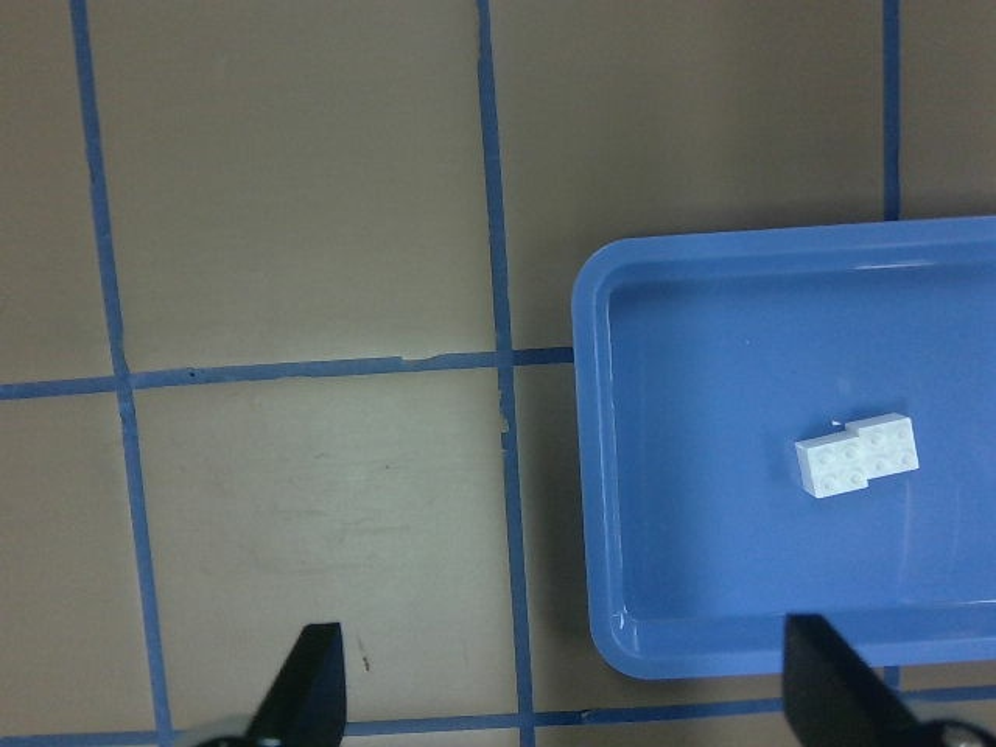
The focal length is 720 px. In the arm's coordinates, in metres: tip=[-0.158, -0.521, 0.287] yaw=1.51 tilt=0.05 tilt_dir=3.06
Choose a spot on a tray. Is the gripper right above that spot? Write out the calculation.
Tray: at (727, 349)
Spot straight below the gripper: (525, 435)
Error right in the image: about 0.127 m
Error up in the image: about 0.051 m
Image right, in the arm's axes = (cos(yaw), sin(yaw)) = (cos(1.51), sin(1.51)) = (0.061, 0.998)
Image up, in the arm's axes = (-sin(yaw), cos(yaw)) = (-0.998, 0.061)
Move = error right * image right + error up * image up = 0.127 * (0.061, 0.998) + 0.051 * (-0.998, 0.061) = (-0.043, 0.130) m
New position = tip + move = (-0.158, -0.521) + (-0.043, 0.130) = (-0.201, -0.391) m
Length of the move = sqrt((-0.043)^2 + 0.130^2) = 0.137 m
Lined up (within 0.02 m)? 0.137 >= 0.02, so no
